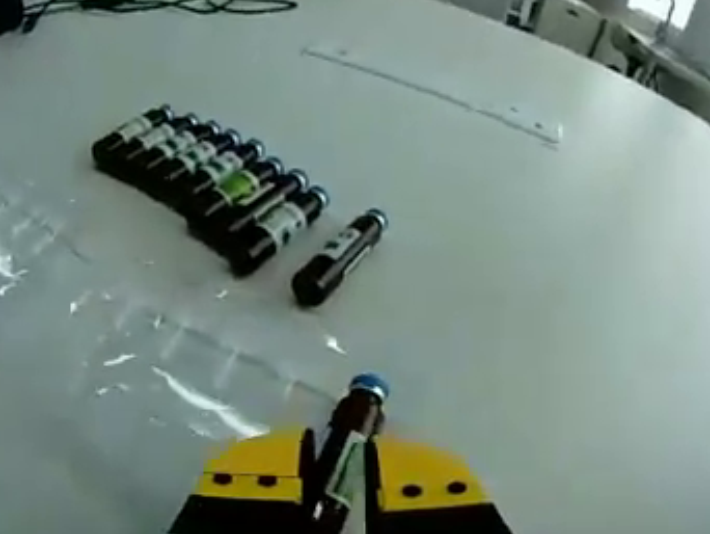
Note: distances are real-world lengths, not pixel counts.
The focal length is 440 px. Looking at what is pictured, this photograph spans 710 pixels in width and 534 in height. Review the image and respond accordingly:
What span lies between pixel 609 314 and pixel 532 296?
0.189 ft

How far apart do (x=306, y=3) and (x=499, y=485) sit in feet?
2.350

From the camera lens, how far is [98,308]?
0.588 feet

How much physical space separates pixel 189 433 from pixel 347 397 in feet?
0.206

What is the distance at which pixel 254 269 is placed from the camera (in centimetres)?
21.4

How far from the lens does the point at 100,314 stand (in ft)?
0.582

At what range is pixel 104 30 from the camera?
0.425 metres

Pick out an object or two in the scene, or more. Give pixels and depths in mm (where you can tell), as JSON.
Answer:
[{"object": "blue-capped bottle", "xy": [345, 456], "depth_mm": 136}, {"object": "clear plastic box", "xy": [67, 283]}, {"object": "white table", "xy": [586, 273], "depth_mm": 267}]

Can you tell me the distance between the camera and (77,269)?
191 millimetres

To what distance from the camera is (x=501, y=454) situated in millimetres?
170

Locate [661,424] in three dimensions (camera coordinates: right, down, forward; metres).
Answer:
(0.167, 0.092, 0.188)

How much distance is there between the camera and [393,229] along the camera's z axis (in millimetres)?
261

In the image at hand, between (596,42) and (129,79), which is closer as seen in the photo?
(129,79)

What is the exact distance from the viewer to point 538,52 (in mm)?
705

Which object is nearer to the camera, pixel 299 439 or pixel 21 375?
pixel 299 439

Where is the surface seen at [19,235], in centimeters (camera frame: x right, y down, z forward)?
(-18.9, -1.2, 19.4)

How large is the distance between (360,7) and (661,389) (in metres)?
0.714

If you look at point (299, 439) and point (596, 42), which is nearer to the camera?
point (299, 439)
